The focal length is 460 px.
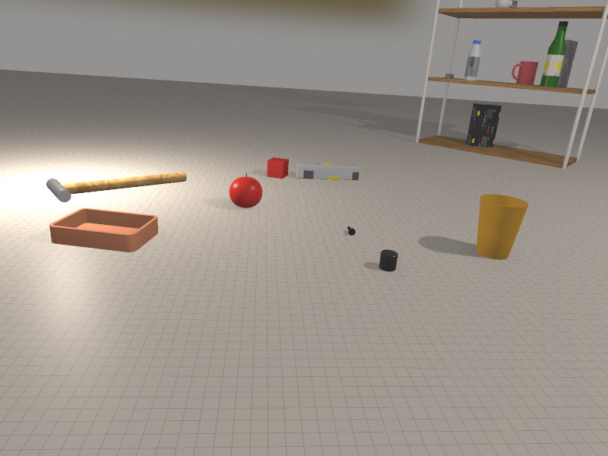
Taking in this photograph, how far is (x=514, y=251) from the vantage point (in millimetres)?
894

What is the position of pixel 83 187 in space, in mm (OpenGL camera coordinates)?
(-505, 93, -1047)

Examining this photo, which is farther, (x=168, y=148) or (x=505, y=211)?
(x=168, y=148)

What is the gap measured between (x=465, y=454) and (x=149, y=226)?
621mm

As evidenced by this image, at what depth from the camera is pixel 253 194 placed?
100.4cm

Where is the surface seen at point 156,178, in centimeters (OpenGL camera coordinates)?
(-37.1, 12.3, -115.0)

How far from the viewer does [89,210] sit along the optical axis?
868 millimetres

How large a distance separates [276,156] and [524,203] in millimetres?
935

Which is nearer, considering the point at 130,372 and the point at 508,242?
the point at 130,372

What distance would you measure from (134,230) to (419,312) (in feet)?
1.761

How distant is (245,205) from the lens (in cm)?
101.4

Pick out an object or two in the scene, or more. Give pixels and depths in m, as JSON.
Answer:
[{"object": "cube", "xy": [277, 168], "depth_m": 1.304}, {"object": "tray", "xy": [104, 224], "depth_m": 0.874}, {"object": "box", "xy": [327, 171], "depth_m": 1.330}, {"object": "cylinder", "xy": [388, 260], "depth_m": 0.762}]

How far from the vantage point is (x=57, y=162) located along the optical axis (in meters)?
1.316

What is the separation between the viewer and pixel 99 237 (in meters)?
0.769

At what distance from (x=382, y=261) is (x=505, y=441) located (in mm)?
372

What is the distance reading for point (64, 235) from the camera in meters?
0.777

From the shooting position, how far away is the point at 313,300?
0.660 m

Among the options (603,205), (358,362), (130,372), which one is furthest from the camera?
(603,205)
